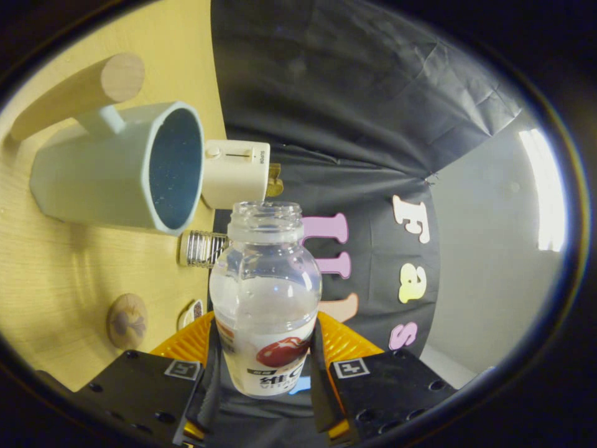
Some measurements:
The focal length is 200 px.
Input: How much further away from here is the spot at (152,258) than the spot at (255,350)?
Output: Measured from the camera, the spot at (152,258) sits behind the spot at (255,350) by 14.7 cm.
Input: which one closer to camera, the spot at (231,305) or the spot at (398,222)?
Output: Depth-wise, of the spot at (231,305) and the spot at (398,222), the nearer is the spot at (231,305).
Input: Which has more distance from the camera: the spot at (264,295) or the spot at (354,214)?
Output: Checking the spot at (354,214) against the spot at (264,295), the farther from the camera turns out to be the spot at (354,214).
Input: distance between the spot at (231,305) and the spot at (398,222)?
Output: In the real scene, the spot at (231,305) and the spot at (398,222) are separated by 124.3 cm, point to point.
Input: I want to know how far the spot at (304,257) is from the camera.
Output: The photo places the spot at (304,257) at a depth of 10.3 cm.
